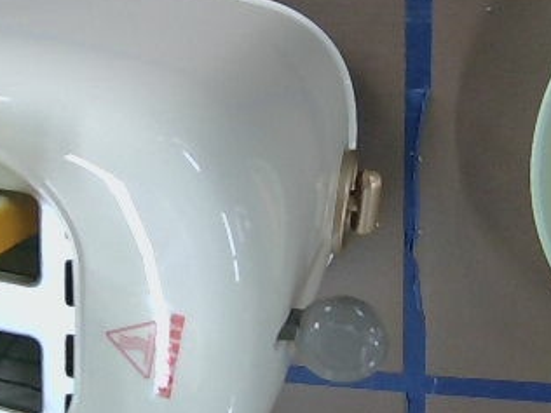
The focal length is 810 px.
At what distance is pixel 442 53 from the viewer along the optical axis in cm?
31.8

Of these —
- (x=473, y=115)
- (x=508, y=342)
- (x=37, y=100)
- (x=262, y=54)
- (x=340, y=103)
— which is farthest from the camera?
(x=508, y=342)

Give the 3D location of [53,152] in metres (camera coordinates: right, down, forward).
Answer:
(-0.052, -0.013, 0.186)

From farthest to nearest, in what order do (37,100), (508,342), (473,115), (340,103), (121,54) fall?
(508,342), (473,115), (340,103), (121,54), (37,100)

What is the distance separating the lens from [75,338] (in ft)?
0.669

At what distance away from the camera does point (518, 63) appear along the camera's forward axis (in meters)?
0.315

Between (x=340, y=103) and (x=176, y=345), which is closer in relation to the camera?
(x=176, y=345)

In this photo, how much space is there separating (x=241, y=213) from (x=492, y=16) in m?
0.165

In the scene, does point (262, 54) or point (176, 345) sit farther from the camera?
point (262, 54)

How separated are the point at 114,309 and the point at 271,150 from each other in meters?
0.057

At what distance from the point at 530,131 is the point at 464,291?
0.075m

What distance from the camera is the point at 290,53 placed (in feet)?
0.886

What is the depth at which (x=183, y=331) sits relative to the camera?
0.194 metres

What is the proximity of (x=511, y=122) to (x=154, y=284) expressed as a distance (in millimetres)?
186

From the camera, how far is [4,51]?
0.203 metres

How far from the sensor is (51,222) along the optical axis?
0.646 feet

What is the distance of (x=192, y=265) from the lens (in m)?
0.189

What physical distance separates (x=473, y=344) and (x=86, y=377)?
0.206 m

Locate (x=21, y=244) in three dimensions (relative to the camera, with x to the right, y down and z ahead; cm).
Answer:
(-6.8, 1.0, 21.1)

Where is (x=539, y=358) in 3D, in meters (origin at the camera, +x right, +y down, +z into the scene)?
(0.113, 0.065, 0.357)

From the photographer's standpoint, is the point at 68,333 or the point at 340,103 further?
the point at 340,103

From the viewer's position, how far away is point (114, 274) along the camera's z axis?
193 mm

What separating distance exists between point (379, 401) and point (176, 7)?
209 millimetres
